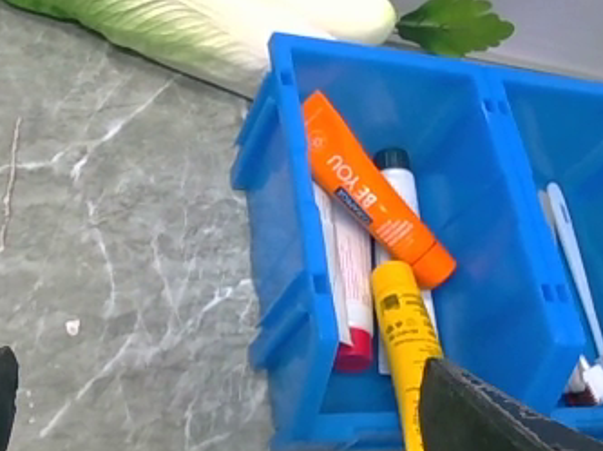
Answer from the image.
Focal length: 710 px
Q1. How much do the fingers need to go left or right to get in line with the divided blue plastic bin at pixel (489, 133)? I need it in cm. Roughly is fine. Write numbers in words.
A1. Right sixteen centimetres

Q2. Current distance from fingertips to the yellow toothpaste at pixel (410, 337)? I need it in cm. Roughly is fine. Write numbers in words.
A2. Twenty-nine centimetres

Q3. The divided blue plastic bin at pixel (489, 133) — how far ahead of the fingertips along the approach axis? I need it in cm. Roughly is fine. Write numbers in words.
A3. Twenty-eight centimetres

